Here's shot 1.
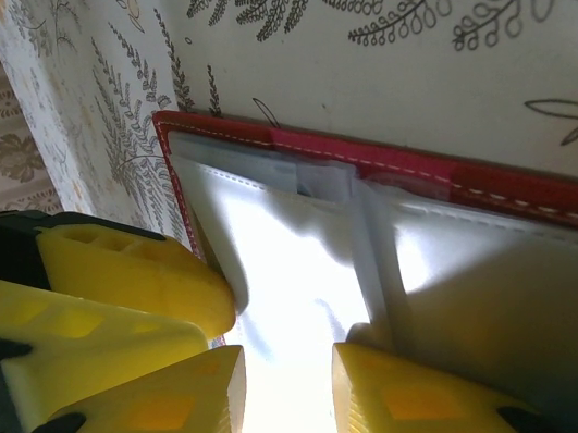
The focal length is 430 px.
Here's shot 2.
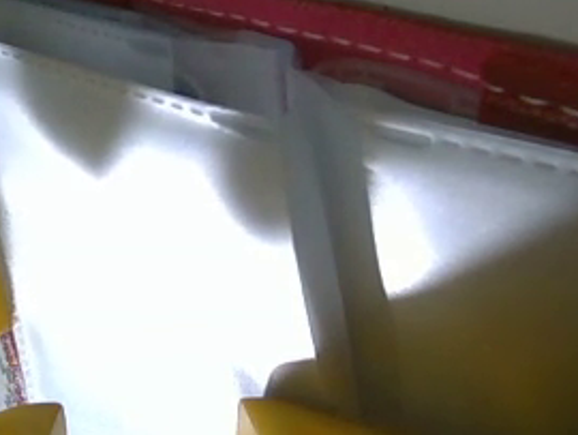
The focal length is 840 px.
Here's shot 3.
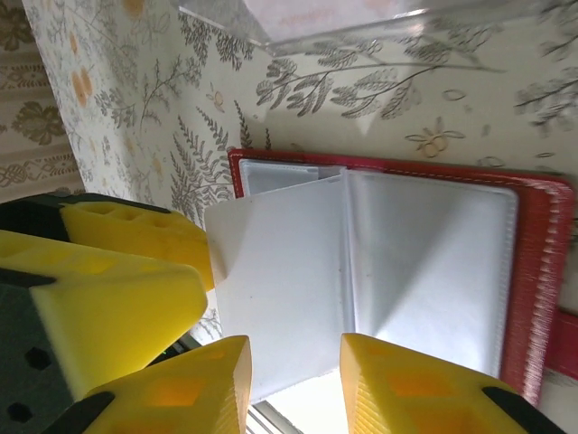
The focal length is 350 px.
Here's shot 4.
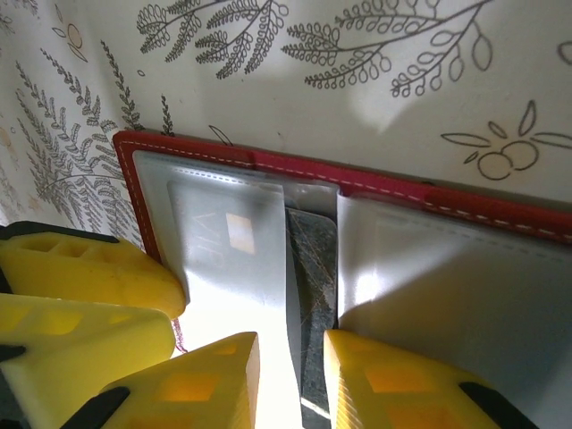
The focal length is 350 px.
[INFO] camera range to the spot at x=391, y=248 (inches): 2.8
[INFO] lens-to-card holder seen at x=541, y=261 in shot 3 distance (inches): 3.9
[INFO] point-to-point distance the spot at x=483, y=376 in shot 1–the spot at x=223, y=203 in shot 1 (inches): 2.7
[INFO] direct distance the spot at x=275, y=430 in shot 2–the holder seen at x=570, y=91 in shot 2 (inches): 1.7
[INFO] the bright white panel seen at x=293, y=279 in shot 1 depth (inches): 3.9
